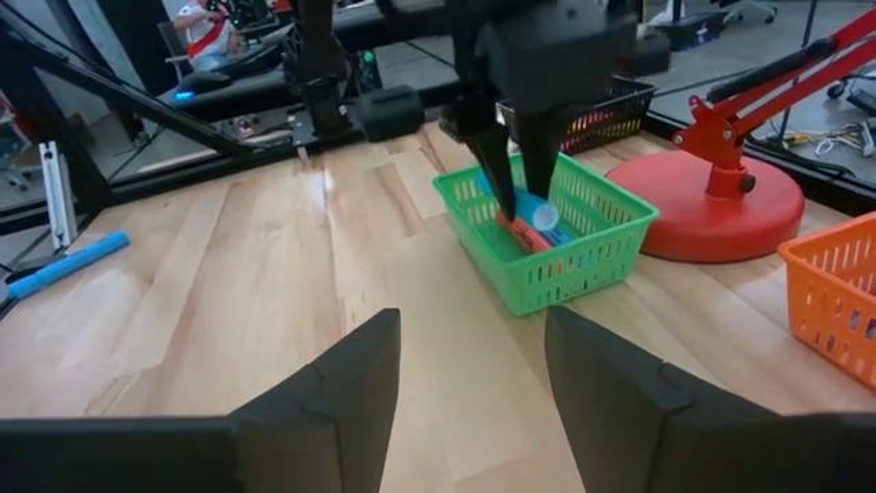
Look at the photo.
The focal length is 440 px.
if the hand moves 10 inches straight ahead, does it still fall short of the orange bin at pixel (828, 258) No.
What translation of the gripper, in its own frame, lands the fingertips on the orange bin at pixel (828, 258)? 20.9 centimeters right; 3.4 centimeters down; 13.2 centimeters forward.
